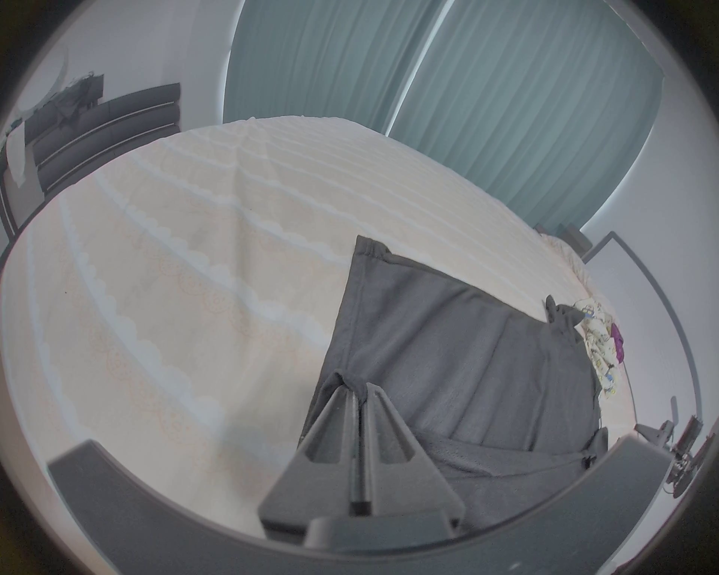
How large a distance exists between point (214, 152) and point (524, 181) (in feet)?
5.748

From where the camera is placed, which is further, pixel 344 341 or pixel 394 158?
pixel 394 158

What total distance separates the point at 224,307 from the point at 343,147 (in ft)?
1.709

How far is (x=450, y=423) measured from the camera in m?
0.116

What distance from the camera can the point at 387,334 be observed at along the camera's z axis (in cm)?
14.7

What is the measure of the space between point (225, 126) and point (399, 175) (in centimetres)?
47.6

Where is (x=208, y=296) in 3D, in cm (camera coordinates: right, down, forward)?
(-10.8, 0.7, 11.9)

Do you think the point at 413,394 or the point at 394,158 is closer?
the point at 413,394

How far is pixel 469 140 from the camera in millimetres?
1003

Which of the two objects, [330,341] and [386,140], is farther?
[386,140]

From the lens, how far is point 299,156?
326 millimetres

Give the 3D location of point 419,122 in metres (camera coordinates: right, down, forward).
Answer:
(0.412, -1.103, 1.027)

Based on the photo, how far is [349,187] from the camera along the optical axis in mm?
297

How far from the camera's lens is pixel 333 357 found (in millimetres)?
125

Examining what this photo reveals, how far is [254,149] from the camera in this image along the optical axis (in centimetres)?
29.2

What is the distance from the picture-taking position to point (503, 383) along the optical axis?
0.499 feet

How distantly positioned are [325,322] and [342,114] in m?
1.612

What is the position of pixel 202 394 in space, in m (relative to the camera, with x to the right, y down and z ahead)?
(-0.089, 0.061, 0.084)

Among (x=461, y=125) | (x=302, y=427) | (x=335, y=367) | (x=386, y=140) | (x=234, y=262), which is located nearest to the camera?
(x=302, y=427)

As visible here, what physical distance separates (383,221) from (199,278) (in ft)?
0.739

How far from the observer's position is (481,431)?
117mm

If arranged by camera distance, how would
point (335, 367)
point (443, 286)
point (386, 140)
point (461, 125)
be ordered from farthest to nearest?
point (461, 125), point (386, 140), point (443, 286), point (335, 367)
